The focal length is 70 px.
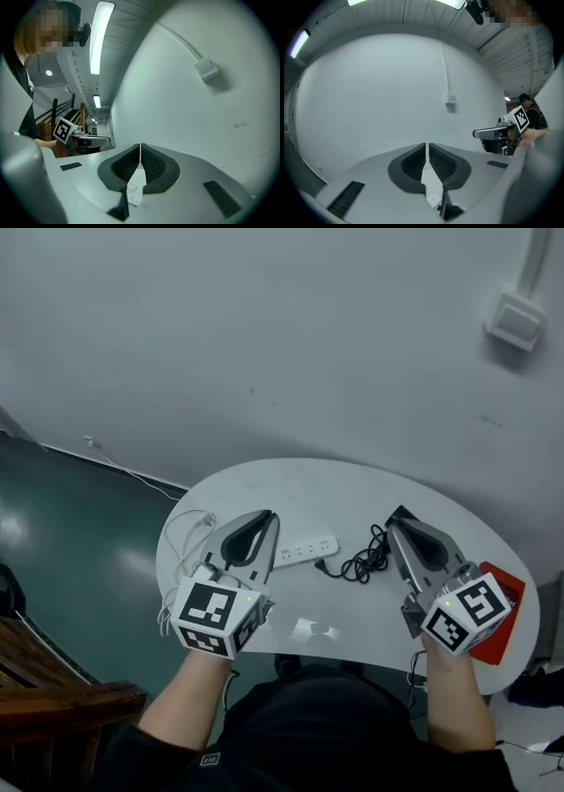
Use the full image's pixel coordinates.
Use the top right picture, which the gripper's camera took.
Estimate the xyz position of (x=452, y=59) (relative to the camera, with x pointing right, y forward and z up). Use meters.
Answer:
(0.329, 0.623, 0.602)

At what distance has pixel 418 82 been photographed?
1.608 feet

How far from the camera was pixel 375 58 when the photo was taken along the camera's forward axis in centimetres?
40.9

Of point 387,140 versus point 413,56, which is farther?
point 413,56

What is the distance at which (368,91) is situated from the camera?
388 mm

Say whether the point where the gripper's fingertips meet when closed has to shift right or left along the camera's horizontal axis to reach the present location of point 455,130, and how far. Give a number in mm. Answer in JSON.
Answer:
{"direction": "right", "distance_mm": 262}

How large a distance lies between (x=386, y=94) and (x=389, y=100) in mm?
50

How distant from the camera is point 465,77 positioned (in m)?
0.645

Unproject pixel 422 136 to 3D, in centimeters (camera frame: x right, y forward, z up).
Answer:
(-1.2, 46.2, -18.4)

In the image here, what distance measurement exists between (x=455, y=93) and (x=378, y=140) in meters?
0.743

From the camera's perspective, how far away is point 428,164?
1.465ft

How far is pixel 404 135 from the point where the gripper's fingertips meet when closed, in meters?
0.371

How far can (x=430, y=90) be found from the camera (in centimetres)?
51.0

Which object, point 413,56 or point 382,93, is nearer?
point 382,93

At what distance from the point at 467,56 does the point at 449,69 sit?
1.924 feet

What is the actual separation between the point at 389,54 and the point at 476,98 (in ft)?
3.375

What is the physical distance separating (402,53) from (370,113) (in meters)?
0.582

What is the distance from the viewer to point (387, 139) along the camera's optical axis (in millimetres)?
399

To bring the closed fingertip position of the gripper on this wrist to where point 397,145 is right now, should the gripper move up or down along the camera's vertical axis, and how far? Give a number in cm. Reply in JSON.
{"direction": "down", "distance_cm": 18.0}

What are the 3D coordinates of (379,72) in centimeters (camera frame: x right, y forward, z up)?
(-35.0, 41.8, 30.9)

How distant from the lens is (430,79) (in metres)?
0.520

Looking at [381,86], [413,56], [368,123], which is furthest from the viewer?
[413,56]

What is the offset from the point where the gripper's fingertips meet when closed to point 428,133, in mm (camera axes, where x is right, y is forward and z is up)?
(19, 364, -114)

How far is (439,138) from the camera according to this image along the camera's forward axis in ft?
1.614

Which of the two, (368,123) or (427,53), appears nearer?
(368,123)

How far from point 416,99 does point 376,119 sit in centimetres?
31.3

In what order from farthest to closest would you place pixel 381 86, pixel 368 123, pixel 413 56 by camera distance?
pixel 413 56 → pixel 381 86 → pixel 368 123
